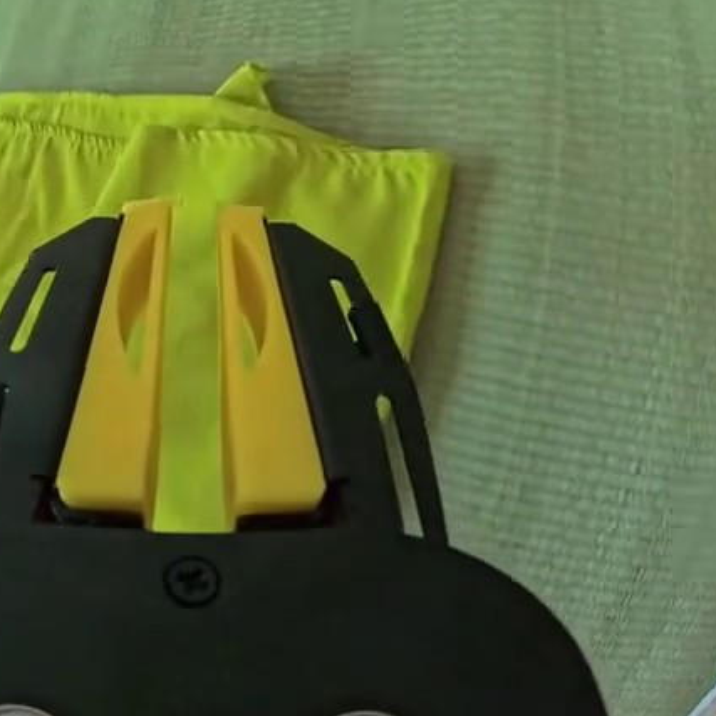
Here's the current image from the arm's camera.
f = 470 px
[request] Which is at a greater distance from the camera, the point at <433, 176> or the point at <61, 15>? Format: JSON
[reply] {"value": "point at <61, 15>"}
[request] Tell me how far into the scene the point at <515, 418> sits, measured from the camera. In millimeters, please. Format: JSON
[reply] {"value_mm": 231}
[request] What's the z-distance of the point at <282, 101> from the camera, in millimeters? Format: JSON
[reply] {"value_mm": 251}
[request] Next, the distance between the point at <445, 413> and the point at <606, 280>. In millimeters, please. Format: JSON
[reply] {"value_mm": 99}
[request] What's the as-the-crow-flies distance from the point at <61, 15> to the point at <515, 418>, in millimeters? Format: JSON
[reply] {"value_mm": 472}
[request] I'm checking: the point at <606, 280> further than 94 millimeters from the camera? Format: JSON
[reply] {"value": true}
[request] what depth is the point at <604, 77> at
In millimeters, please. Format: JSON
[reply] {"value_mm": 213}
